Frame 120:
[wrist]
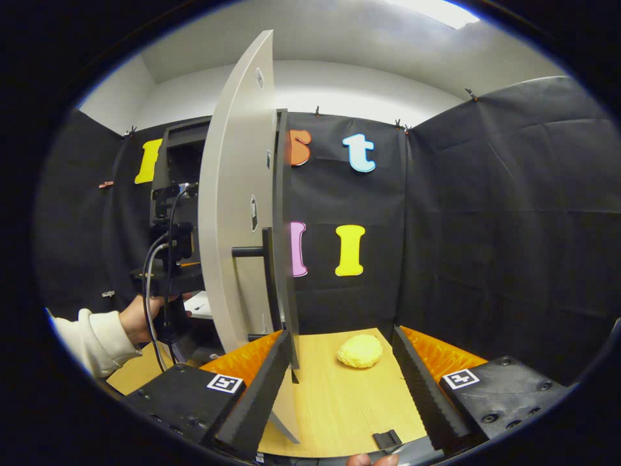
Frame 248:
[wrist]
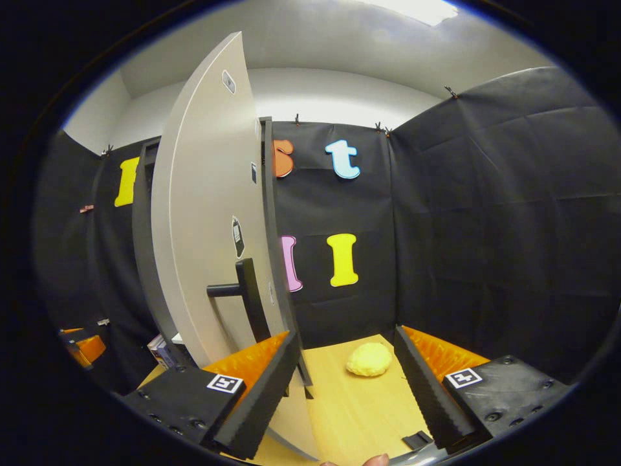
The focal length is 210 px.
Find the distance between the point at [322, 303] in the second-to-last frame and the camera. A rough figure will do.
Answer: It's about 964 millimeters away.
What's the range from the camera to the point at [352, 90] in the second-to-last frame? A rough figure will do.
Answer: 1042 millimeters or so.
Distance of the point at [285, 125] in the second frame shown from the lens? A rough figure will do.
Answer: The point at [285, 125] in the second frame shown sits about 914 millimeters away.
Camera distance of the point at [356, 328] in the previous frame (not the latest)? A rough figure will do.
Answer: Around 984 millimeters.
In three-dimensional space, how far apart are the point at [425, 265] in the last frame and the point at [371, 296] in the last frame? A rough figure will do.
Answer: About 335 millimeters.
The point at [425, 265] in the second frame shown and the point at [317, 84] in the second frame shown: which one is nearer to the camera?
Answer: The point at [425, 265] in the second frame shown is in front.
